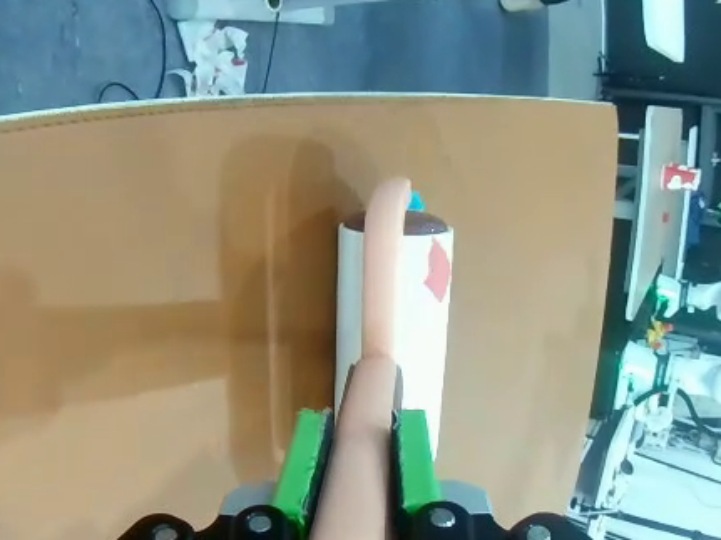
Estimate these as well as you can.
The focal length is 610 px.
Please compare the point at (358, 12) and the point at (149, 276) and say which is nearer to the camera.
the point at (149, 276)
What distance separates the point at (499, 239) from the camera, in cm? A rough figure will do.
40 cm
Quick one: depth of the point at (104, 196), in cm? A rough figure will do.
15 cm
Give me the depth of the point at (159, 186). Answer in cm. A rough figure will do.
17 cm
